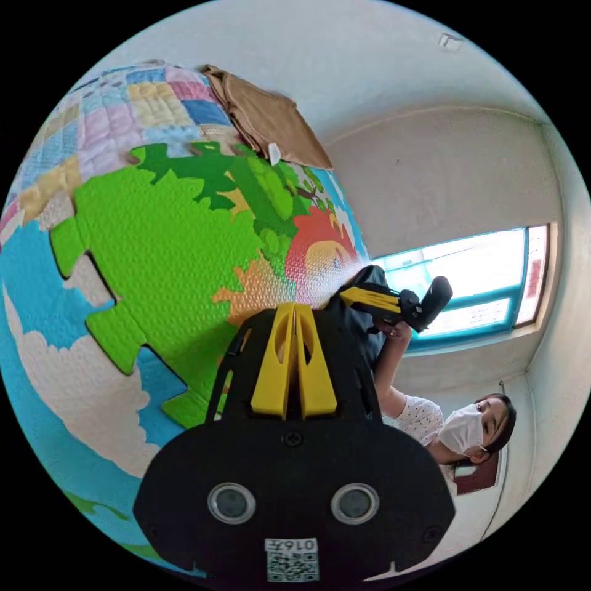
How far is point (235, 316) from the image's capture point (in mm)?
164

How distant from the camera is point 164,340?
107 millimetres

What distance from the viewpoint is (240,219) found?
18.7 cm

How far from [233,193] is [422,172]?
1.615 m

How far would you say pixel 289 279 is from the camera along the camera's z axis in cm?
24.3

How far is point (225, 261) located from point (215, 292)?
1.35 inches

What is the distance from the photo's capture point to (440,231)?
3.868 ft

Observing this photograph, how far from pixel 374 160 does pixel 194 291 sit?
5.300ft

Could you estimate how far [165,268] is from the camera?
0.379 ft

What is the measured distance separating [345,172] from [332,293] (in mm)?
1406

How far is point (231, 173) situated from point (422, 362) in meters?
2.656

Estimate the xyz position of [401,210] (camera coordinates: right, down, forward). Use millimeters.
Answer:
(918, -785, 1234)

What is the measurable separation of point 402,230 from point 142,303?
1770mm

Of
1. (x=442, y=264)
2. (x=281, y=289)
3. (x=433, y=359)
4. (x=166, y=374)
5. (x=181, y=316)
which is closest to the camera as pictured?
(x=166, y=374)

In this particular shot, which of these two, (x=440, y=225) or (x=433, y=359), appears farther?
(x=433, y=359)

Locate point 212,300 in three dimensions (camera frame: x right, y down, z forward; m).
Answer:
(-0.077, 0.000, 0.147)

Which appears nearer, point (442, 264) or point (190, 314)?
point (190, 314)

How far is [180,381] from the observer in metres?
0.109

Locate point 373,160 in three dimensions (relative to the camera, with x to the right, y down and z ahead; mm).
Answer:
(626, -1130, 1049)

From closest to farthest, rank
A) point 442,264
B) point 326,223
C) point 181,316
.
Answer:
point 181,316 < point 326,223 < point 442,264

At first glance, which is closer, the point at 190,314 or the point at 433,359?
the point at 190,314

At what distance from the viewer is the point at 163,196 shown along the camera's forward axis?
0.114m

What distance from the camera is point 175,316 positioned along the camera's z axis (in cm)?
11.8
